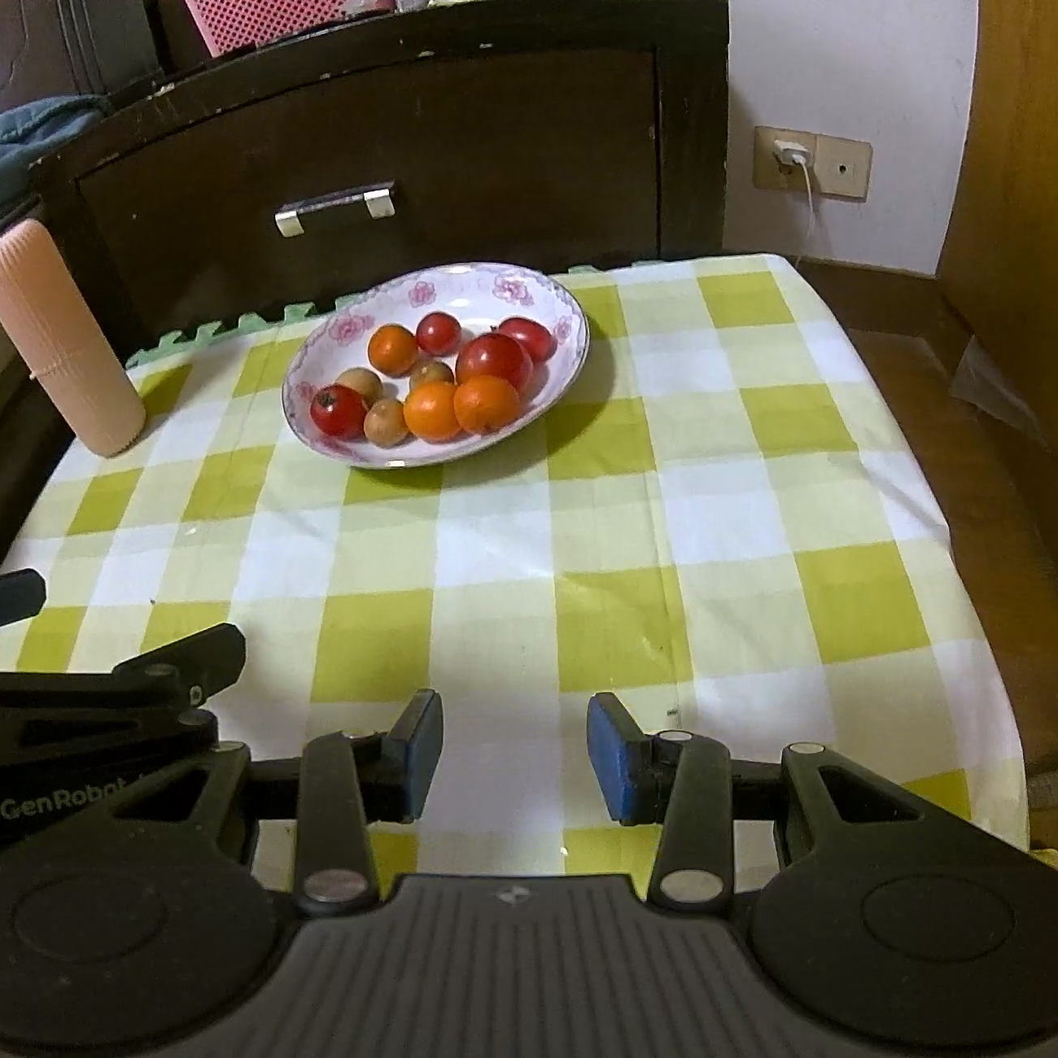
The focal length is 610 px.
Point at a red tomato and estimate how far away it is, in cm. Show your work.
Location: (491, 354)
Endpoints: (459, 354), (532, 365)
Apparent size = sqrt((532 - 459)^2 + (365 - 354)^2) = 74 px
Actual size: about 3.9 cm
Distance from the camera = focal length * actual size / apparent size = 610 * 3.9 / 74 = 32.1 cm
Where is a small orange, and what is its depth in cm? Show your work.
Location: (487, 402)
Endpoints: (453, 404), (521, 404)
Apparent size = 521 - 453 = 68 px
Actual size: about 3.3 cm
Distance from the camera = focal length * actual size / apparent size = 610 * 3.3 / 68 = 29.6 cm
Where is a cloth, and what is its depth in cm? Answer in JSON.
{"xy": [717, 538], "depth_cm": 27.3}
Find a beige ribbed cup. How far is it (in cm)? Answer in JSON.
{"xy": [25, 281], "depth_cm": 25.3}
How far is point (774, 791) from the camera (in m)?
0.090
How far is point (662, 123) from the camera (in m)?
0.307
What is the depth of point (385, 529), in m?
0.308
